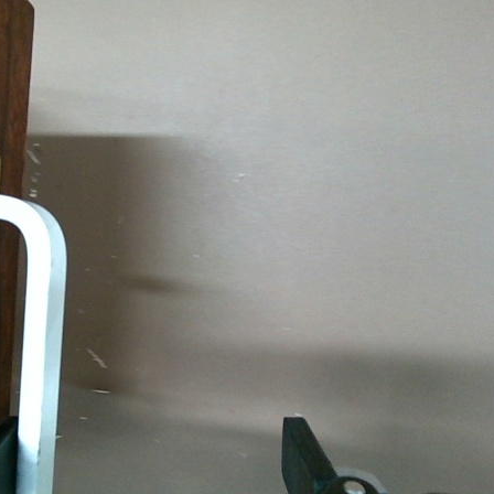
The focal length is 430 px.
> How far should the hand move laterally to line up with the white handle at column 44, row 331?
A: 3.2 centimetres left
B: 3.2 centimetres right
A
